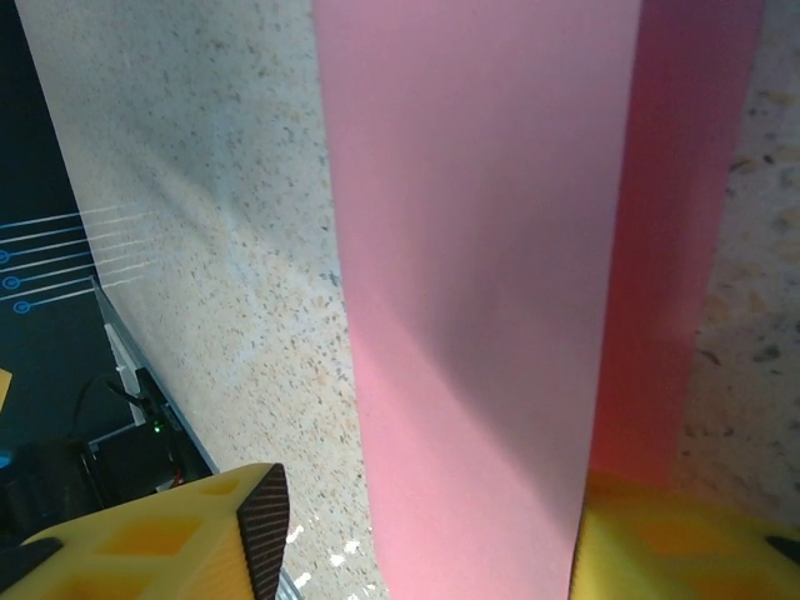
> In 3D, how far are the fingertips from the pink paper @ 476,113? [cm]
About 7.1 cm.
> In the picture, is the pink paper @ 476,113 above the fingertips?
Yes.
